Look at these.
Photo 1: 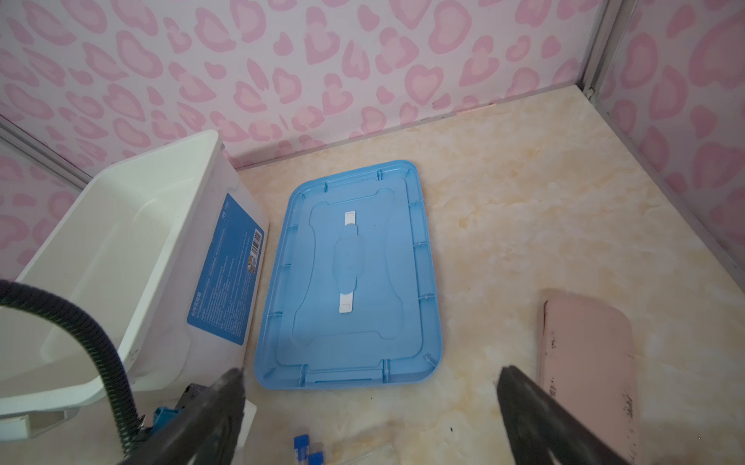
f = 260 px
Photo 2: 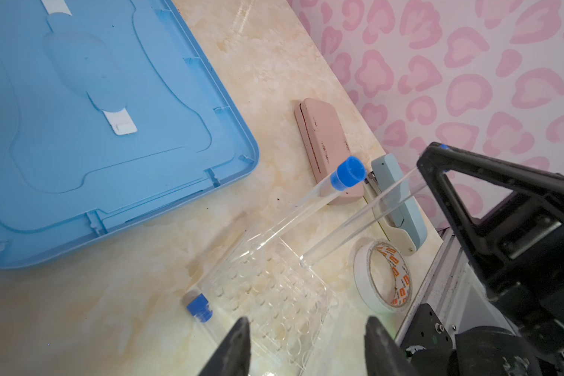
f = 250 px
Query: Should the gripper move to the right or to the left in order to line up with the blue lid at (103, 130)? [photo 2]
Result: left
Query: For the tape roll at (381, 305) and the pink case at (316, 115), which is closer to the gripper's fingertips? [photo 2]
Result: the tape roll
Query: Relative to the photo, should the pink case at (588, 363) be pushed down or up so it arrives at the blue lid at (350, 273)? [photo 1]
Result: up
